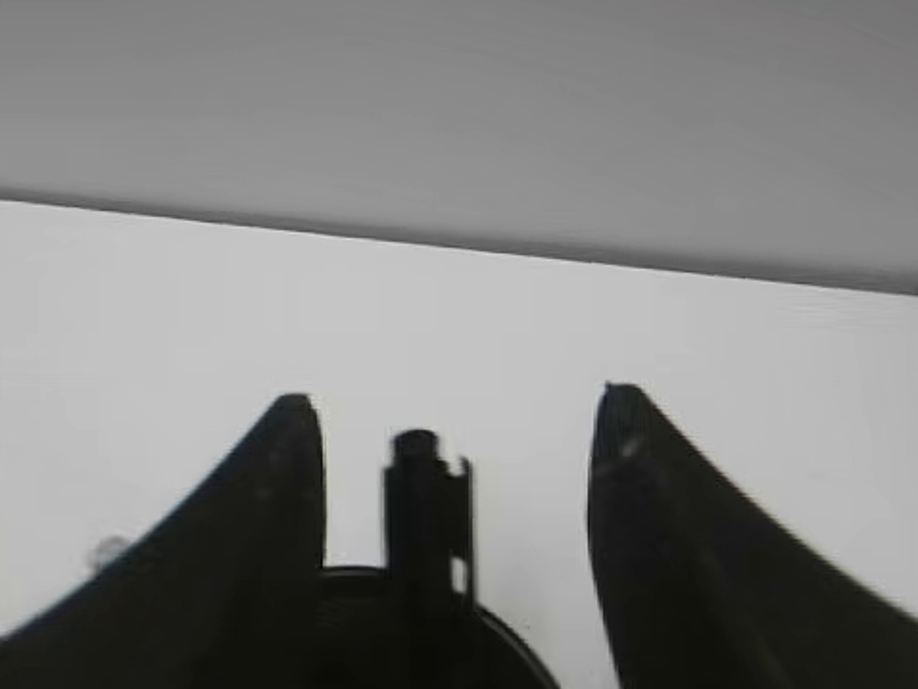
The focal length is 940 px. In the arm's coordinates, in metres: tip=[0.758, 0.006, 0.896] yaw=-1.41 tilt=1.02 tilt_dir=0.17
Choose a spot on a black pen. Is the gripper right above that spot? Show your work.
Black pen: pixel (425, 572)
Spot straight below the gripper: (462, 531)
Error right in the picture ≈ -0.006 m
Error up in the picture ≈ -0.004 m
Picture right, in the arm's axes = (cos(yaw), sin(yaw)) = (cos(-1.41), sin(-1.41)) = (0.160, -0.987)
Picture up, in the arm's axes = (-sin(yaw), cos(yaw)) = (0.987, 0.160)
Move = error right * picture right + error up * picture up = -0.006 * (0.160, -0.987) + (-0.004) * (0.987, 0.160) = (-0.005, 0.005) m
New position = tip + move = (0.758, 0.006) + (-0.005, 0.005) = (0.753, 0.011) m
Length of the move = sqrt((-0.005)^2 + 0.005^2) = 0.007 m
Lined up (within 0.02 m)? 0.007 < 0.02, so yes
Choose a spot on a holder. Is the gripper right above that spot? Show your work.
Holder: pixel (531, 688)
Spot straight below the gripper: (462, 531)
Error right in the picture ≈ 0.010 m
Error up in the picture ≈ -0.018 m
Picture right, in the arm's axes = (cos(yaw), sin(yaw)) = (cos(-1.41), sin(-1.41)) = (0.160, -0.987)
Picture up, in the arm's axes = (-sin(yaw), cos(yaw)) = (0.987, 0.160)
Move = error right * picture right + error up * picture up = 0.010 * (0.160, -0.987) + (-0.018) * (0.987, 0.160) = (-0.016, -0.013) m
New position = tip + move = (0.758, 0.006) + (-0.016, -0.013) = (0.742, -0.007) m
Length of the move = sqrt((-0.016)^2 + (-0.013)^2) = 0.021 m
Lined up (within 0.02 m)? 0.021 >= 0.02, so no
